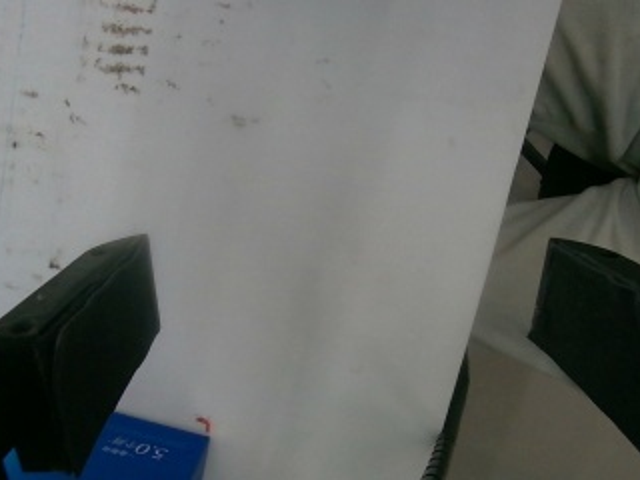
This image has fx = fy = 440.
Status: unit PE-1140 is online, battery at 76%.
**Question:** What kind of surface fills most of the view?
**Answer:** A flat white surface with brown marks

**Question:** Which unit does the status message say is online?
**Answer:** The status message says unit PE-1140 is online.

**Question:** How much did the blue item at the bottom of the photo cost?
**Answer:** The photo doesn't show what it cost, so I can't tell.

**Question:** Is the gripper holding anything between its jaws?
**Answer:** No, nothing is between them

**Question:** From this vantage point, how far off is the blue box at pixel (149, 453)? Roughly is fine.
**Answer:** 10 inches

